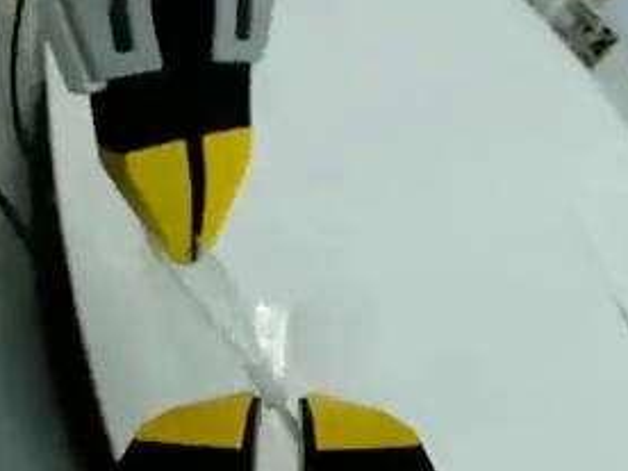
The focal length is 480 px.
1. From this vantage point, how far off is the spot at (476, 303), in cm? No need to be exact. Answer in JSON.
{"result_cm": 41}
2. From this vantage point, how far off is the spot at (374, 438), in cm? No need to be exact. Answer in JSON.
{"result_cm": 9}
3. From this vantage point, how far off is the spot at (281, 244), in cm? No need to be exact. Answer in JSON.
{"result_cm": 35}
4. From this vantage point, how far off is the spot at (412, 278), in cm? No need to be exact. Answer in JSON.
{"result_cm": 39}
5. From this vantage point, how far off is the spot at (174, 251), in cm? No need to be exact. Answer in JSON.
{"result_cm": 17}
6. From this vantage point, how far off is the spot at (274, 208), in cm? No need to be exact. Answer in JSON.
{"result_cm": 36}
